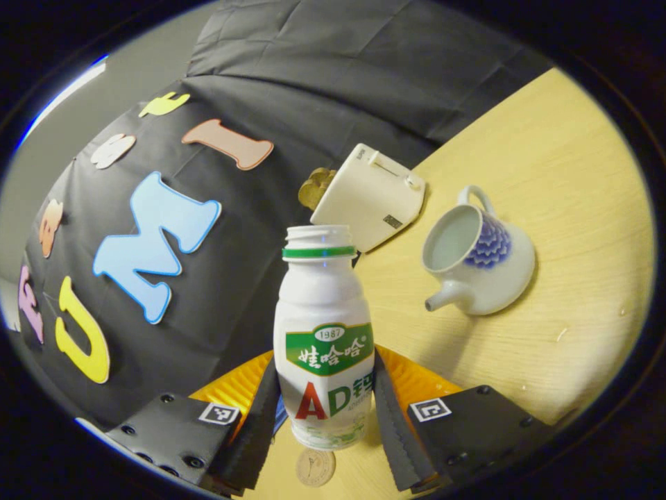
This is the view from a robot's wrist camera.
Which is nearer to us in this shot, the spot at (156, 146) or the spot at (313, 364)? Tell me briefly. It looks like the spot at (313, 364) is nearer.
How far from the spot at (383, 209) is the spot at (194, 228)? Tell me briefly. I get 0.461 m.
Find the distance between the spot at (291, 364) and the camera. Tell me briefly. The camera is 0.103 m from the spot at (291, 364).
Which is nearer to the camera, would you say: the spot at (383, 209) or the spot at (194, 228)? Tell me briefly. The spot at (383, 209), by the look of it.
So how far away from us is the spot at (204, 301) in this picture? Tell me briefly. The camera is 0.461 m from the spot at (204, 301).
distance the spot at (155, 279) and the spot at (204, 301)
Tell me briefly. ~0.156 m
